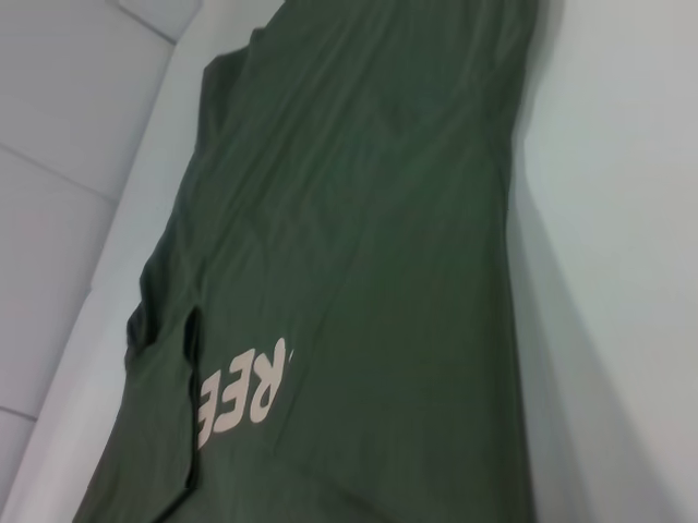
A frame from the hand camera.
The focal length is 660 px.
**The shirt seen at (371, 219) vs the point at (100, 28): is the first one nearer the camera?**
Yes.

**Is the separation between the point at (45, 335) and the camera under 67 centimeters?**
No.

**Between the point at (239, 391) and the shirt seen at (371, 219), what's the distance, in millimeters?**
146 millimeters.

